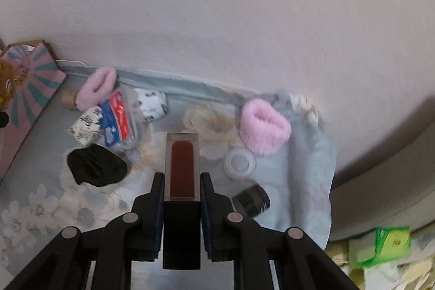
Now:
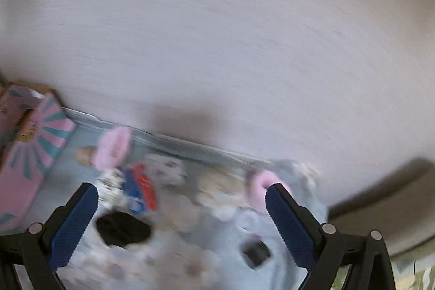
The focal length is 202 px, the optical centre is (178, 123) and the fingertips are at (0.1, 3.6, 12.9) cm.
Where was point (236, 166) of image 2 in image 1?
[226, 101]
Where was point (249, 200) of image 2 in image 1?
[241, 138]
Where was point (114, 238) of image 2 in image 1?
[85, 174]
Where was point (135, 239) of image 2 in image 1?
[108, 177]
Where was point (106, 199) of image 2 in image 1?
[83, 135]
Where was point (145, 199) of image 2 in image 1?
[120, 127]
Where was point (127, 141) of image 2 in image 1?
[111, 78]
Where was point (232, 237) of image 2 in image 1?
[219, 180]
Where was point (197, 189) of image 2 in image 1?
[182, 126]
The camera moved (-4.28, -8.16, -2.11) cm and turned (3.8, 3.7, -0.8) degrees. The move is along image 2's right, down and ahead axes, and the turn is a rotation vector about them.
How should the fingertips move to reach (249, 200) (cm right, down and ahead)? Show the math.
In image 1: (241, 138)
Lens distortion: too large to triangulate
Depth ≈ 28.1 cm
Right of the camera ≈ 10.9 cm
Down from the camera ≈ 11.9 cm
Offset = (right, down, depth) - fingertips = (10.9, 11.9, 28.1) - (0.1, 3.6, 12.9) = (10.8, 8.3, 15.2) cm
Between the fingers? no
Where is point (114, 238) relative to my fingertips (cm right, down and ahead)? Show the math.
In image 1: (85, 174)
Lens distortion: too large to triangulate
Depth ≈ 23.1 cm
Right of the camera ≈ -8.7 cm
Down from the camera ≈ 15.5 cm
Offset = (right, down, depth) - fingertips = (-8.7, 15.5, 23.1) - (0.1, 3.6, 12.9) = (-8.8, 11.9, 10.2) cm
Between the fingers? no
